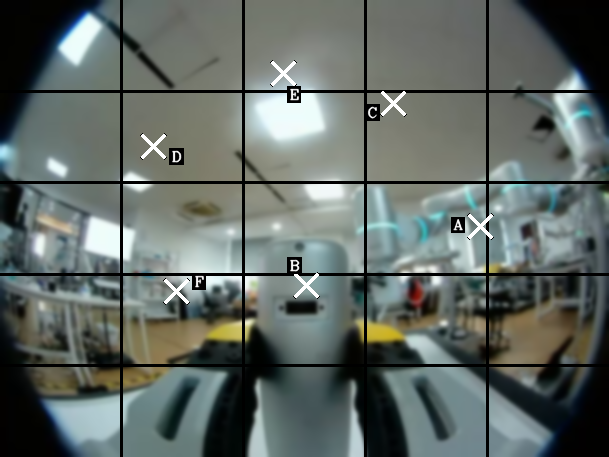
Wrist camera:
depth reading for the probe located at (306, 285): 0.08 meters
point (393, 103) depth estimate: 1.66 meters
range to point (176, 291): 3.96 meters
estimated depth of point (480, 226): 3.57 meters
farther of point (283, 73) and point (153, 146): Point (153, 146)
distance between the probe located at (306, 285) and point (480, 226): 5.40 meters
